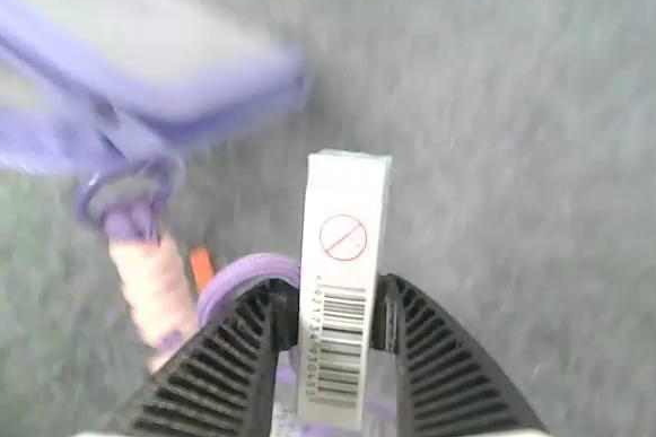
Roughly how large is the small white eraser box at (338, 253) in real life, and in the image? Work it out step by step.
Real size ≈ 6.5 cm
Edges: (319, 423), (350, 152)
Size in the image = √((350 - 319)² + (423 - 152)²) = 273 px
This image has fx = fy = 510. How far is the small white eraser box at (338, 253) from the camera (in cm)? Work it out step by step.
Distance = focal length · real size / size in the image = 510 · 6.5 / 273 = 12.1 cm
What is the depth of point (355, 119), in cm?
30.4
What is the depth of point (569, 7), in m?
0.346
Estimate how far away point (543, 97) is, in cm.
32.1
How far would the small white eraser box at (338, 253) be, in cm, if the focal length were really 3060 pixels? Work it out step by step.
Distance = focal length · real size / size in the image = 3060 · 6.5 / 273 = 72.9 cm
